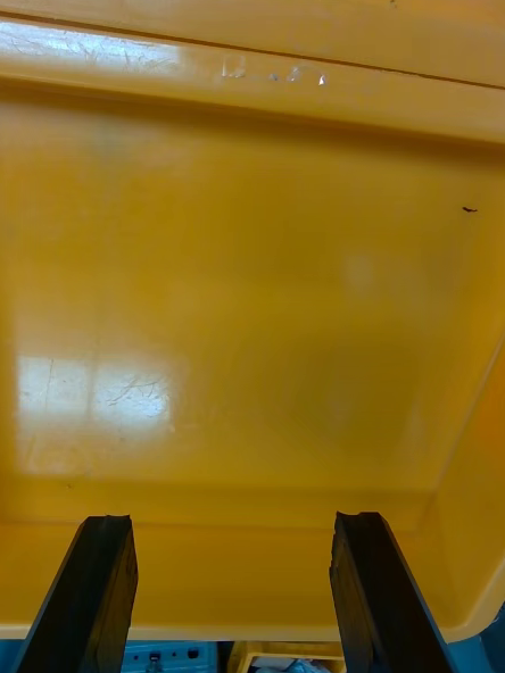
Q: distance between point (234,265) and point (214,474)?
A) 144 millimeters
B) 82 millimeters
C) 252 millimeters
A) 144 millimeters
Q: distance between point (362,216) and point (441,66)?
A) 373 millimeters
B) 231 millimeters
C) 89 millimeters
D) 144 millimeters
C) 89 millimeters
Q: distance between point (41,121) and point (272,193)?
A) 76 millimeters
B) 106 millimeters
B) 106 millimeters
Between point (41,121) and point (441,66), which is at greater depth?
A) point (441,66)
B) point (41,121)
B) point (41,121)
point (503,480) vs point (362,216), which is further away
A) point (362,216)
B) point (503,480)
B) point (503,480)
